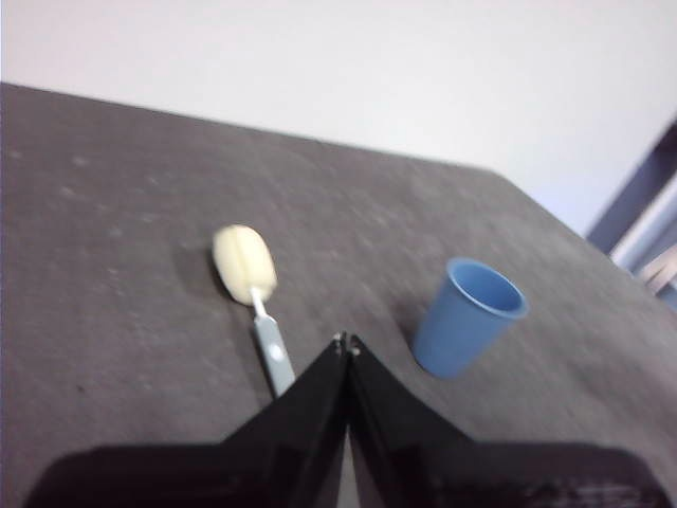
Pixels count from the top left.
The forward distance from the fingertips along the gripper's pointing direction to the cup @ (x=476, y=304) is 0.279 m.
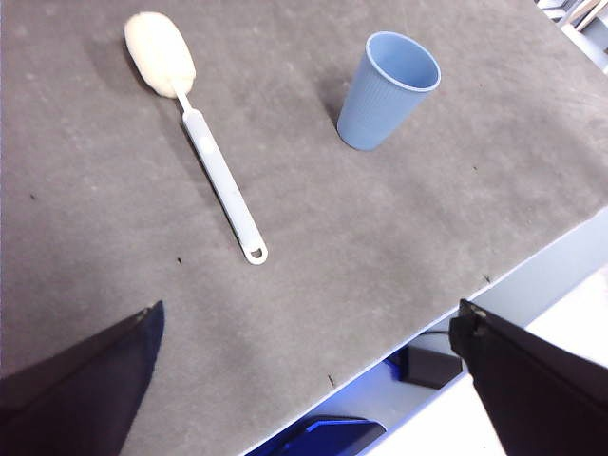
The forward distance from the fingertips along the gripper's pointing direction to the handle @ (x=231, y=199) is 0.256 m.
